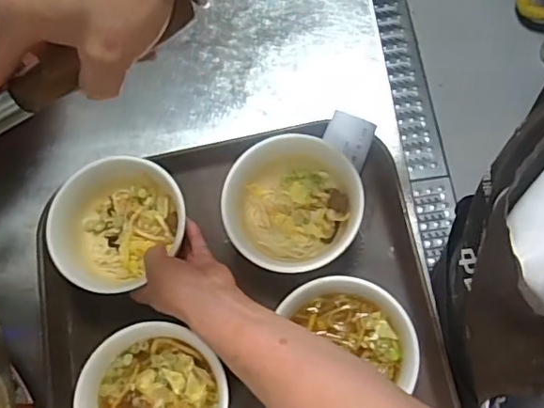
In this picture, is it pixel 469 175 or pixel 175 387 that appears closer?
pixel 175 387

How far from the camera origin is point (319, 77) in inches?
25.39

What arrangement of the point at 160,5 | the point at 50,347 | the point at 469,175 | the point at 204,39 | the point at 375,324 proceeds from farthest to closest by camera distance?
the point at 469,175 > the point at 204,39 > the point at 50,347 > the point at 375,324 > the point at 160,5

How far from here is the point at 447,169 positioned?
4.847 feet

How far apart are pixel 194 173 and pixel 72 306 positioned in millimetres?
192

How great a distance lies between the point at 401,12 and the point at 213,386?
1.404 meters

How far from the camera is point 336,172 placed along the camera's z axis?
20.82 inches

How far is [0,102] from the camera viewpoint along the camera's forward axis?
1.007ft

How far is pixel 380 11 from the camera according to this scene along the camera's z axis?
1.665 meters

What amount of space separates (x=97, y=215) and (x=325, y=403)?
32.5 cm

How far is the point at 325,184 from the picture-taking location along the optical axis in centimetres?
54.7

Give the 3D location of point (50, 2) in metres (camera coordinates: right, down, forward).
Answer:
(-0.095, -0.086, 0.237)

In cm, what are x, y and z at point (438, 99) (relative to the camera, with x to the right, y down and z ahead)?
(47.7, -30.0, 154.2)

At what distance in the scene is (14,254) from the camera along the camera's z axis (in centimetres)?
63.8

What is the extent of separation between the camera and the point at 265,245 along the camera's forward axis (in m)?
0.542

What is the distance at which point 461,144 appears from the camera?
1.506 meters

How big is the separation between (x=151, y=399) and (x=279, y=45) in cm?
41.3

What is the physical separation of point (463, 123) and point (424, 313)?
3.680 feet

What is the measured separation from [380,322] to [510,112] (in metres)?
1.237

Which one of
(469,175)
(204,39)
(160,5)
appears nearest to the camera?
(160,5)

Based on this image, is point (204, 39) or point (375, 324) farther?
point (204, 39)

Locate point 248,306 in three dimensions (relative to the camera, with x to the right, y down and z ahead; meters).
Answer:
(-0.018, 0.081, 0.432)

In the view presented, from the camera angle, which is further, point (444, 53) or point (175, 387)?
point (444, 53)
